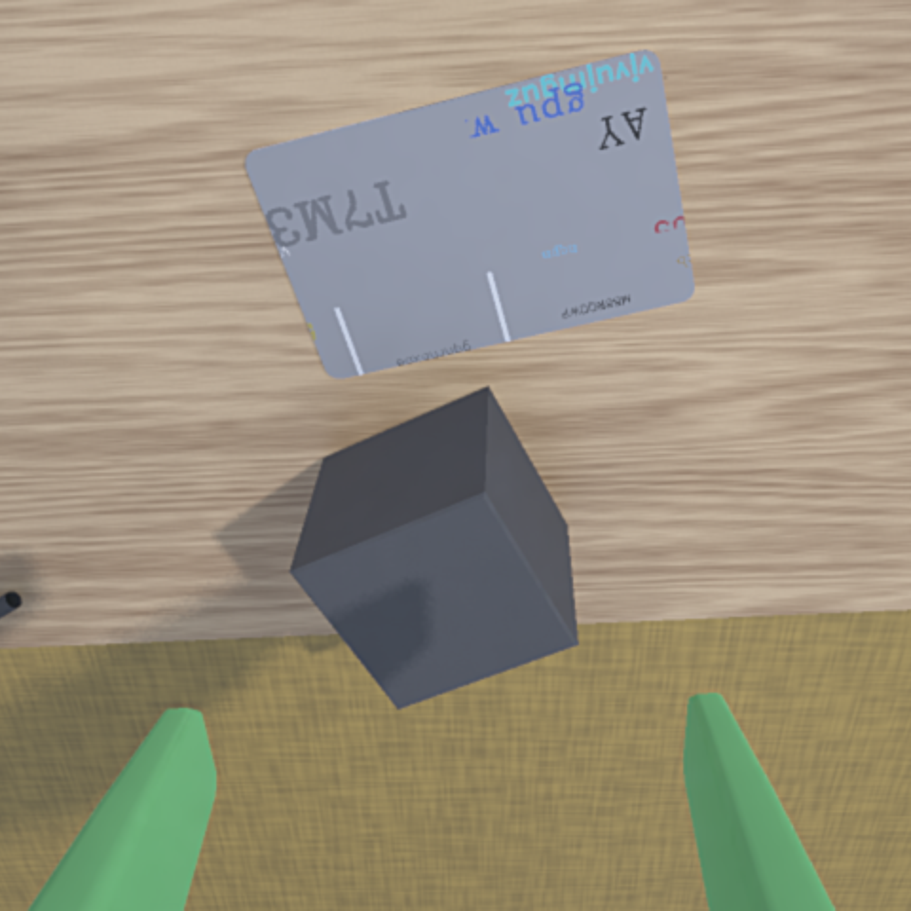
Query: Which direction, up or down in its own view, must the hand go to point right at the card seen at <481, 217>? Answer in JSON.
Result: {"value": "up"}
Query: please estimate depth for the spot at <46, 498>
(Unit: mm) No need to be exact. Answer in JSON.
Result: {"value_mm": 243}
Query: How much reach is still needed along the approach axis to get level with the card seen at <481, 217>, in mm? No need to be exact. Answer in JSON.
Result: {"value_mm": 108}
